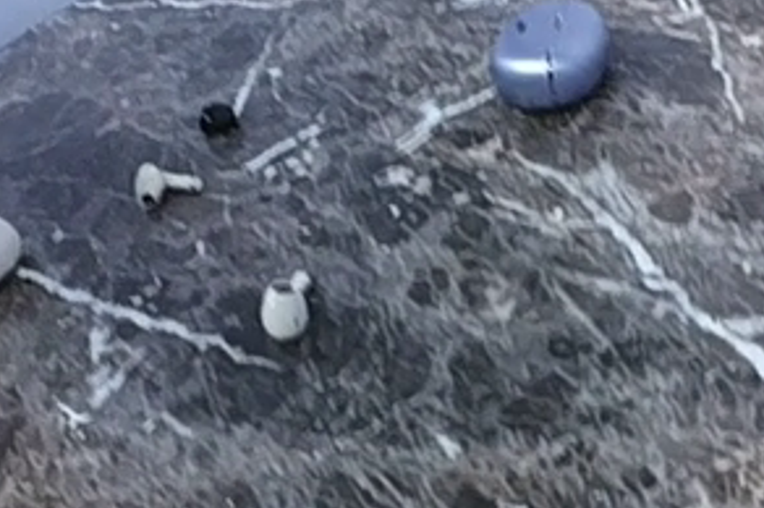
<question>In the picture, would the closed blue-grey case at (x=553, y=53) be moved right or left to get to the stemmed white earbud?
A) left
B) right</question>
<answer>A</answer>
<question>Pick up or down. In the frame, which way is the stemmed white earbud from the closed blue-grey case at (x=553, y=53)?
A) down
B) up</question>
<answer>A</answer>
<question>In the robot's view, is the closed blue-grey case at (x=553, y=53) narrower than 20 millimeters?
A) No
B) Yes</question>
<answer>A</answer>
